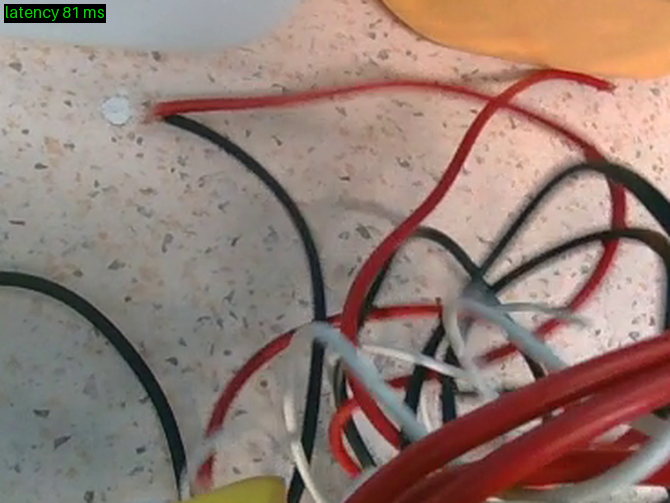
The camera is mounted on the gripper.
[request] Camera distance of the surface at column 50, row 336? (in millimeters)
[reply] 159 millimetres
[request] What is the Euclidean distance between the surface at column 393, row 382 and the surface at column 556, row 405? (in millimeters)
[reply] 124 millimetres
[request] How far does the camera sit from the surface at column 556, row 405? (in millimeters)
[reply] 65 millimetres
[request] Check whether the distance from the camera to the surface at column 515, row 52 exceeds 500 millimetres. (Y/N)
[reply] N
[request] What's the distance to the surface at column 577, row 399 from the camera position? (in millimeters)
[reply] 65 millimetres
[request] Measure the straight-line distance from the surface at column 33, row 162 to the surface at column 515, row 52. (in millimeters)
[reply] 144 millimetres
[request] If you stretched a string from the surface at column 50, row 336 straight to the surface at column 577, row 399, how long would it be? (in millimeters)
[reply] 128 millimetres
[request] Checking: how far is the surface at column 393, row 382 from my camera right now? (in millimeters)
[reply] 187 millimetres
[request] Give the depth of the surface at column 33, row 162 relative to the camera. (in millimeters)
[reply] 168 millimetres
